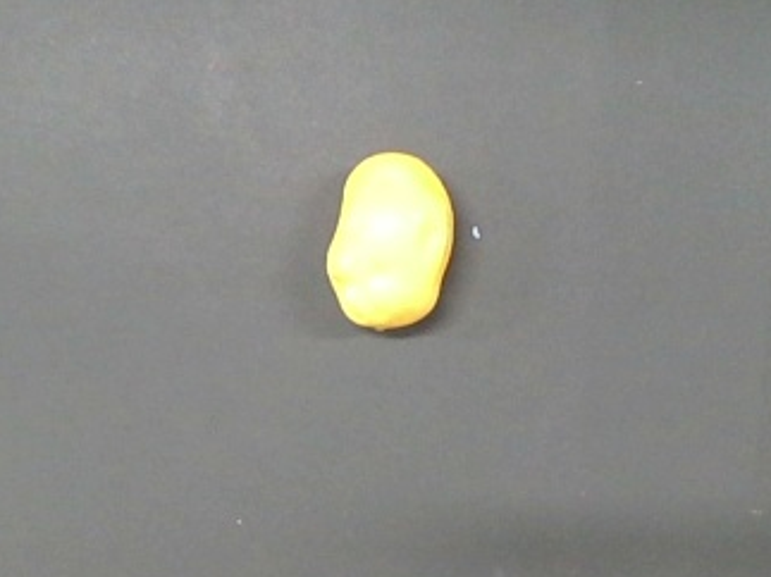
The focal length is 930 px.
Q1. Give your best guess for how wide the potato at pixel (387, 244) is.
A1. 65 mm

Q2. Whats the length of the potato at pixel (387, 244)
A2. 95 mm

Q3. At what distance from the camera does the potato at pixel (387, 244) appear?
A3. 484 mm

